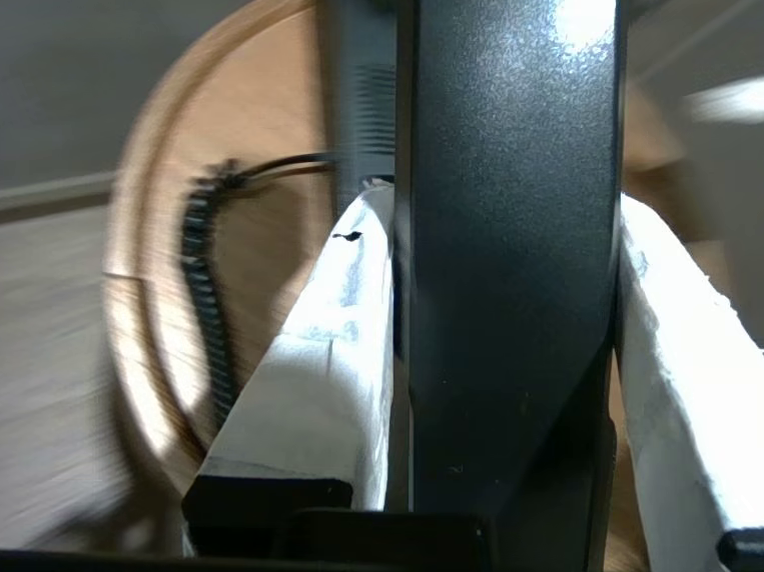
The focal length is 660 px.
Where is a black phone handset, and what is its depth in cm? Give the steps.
Pixel: (512, 171)
Edge pixels: (399, 220), (613, 224)
Size in the image = √((613 − 399)² + (224 − 220)²) = 214 px
True size ≈ 3.5 cm
Depth = focal length × true size ÷ size in the image = 660 × 3.5 ÷ 214 = 10.8 cm
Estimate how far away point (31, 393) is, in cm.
75.6
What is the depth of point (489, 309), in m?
0.109
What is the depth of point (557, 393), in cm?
11.1
